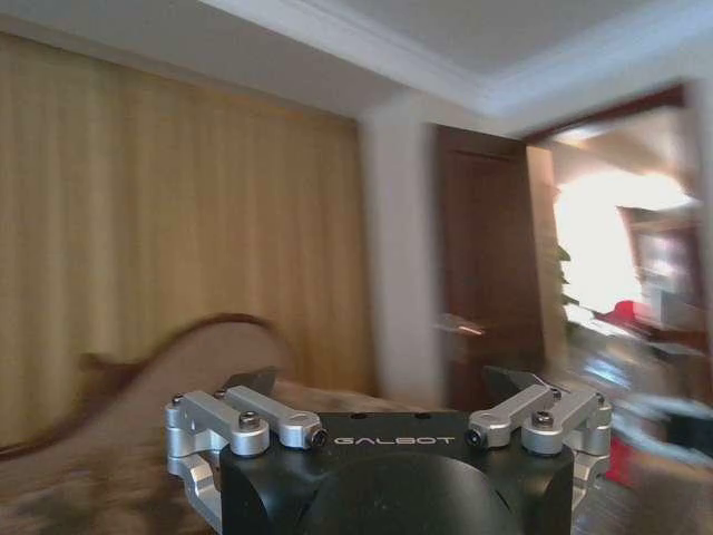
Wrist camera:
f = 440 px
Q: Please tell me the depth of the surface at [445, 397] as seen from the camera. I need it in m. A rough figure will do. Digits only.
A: 2.05
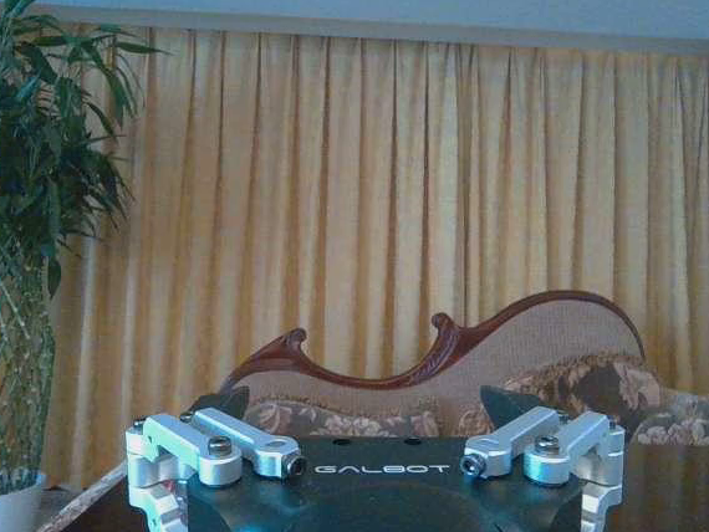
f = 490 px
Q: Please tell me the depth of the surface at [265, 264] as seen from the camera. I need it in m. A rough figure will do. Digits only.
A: 2.41
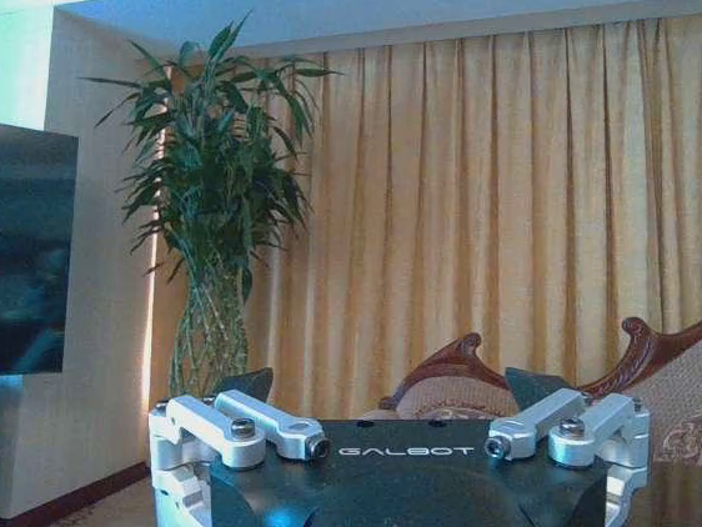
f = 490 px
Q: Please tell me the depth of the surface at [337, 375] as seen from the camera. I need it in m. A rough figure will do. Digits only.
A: 2.52
